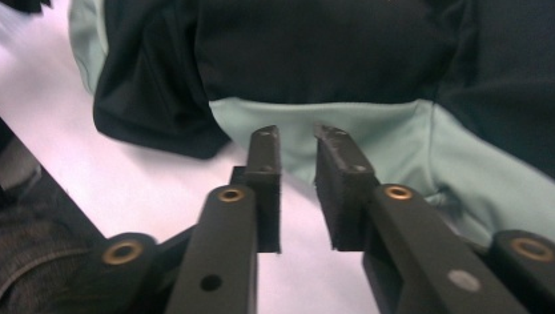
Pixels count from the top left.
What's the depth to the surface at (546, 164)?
13.4 centimetres

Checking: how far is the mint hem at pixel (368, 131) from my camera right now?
14.1 centimetres

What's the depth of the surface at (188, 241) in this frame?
6.8 centimetres

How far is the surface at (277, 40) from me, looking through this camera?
13.2 centimetres

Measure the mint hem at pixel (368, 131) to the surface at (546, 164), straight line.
8.3 centimetres

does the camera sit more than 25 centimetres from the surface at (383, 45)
no

